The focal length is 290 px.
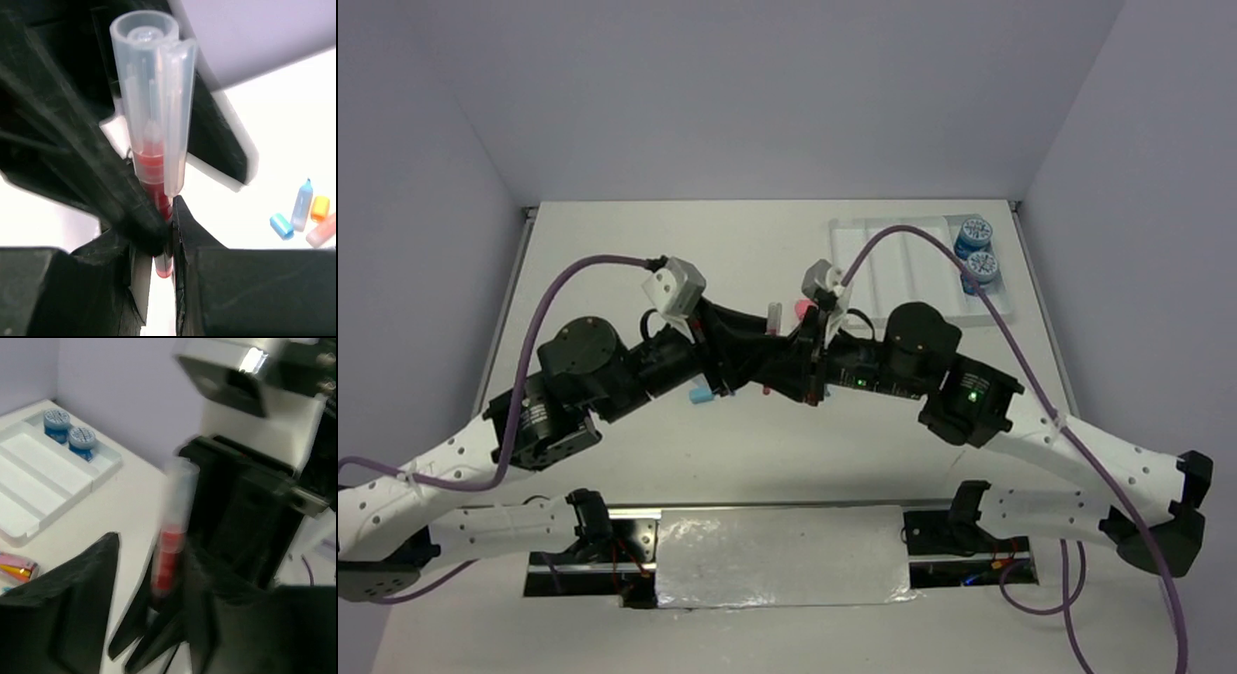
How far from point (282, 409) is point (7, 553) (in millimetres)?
511

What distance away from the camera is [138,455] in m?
0.904

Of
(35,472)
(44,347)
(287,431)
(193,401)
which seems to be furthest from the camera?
(44,347)

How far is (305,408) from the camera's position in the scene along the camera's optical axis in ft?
0.417

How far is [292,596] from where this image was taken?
0.034m

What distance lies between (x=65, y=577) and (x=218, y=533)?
83 millimetres

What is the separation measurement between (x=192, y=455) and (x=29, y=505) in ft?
1.821

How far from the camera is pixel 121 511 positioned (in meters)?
0.693

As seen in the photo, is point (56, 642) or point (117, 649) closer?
point (56, 642)

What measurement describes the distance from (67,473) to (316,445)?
0.627 m

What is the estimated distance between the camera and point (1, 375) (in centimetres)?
71.5

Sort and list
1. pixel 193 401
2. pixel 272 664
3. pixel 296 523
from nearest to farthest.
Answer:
pixel 272 664, pixel 296 523, pixel 193 401

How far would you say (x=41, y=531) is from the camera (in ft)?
1.927

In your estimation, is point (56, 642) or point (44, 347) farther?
point (44, 347)

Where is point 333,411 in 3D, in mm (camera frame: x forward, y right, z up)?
(173, 97, 56)

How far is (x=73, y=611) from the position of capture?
75 millimetres

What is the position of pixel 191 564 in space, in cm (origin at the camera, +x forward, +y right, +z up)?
(10.4, 0.8, -2.1)

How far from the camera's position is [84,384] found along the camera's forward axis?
0.858 m

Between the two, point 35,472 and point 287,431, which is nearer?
point 287,431

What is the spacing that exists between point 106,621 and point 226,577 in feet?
0.196

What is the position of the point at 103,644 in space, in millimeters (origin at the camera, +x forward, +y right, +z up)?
(113, -26, -55)

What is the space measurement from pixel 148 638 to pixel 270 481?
99mm

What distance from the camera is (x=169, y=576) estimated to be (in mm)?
144
